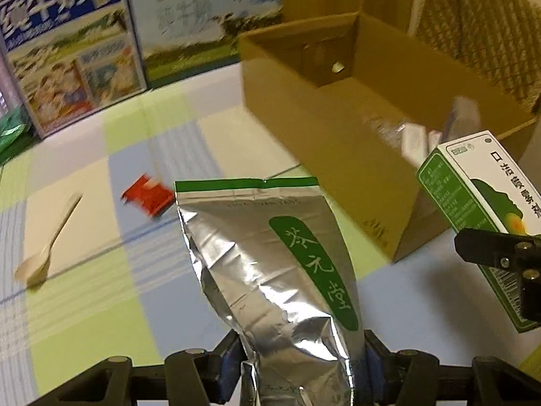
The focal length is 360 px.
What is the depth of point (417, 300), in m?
0.341
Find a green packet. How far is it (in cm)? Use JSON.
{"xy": [10, 136], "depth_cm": 43.2}
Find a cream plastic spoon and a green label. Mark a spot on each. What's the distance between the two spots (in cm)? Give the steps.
Cream plastic spoon: at (33, 271), depth ~ 33.2 cm
Green label: at (291, 231), depth ~ 14.9 cm
Gap in the image plane ~ 31.9 cm
Depth gap = 33.2 - 14.9 = 18.3 cm
Total distance = sqrt(gap in the image plane**2 + depth gap**2) = sqrt(31.9**2 + 18.3**2) = 36.8 cm
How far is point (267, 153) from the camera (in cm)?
46.0
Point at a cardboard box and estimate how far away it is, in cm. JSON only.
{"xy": [339, 78], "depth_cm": 56.6}
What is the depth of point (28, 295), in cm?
32.8
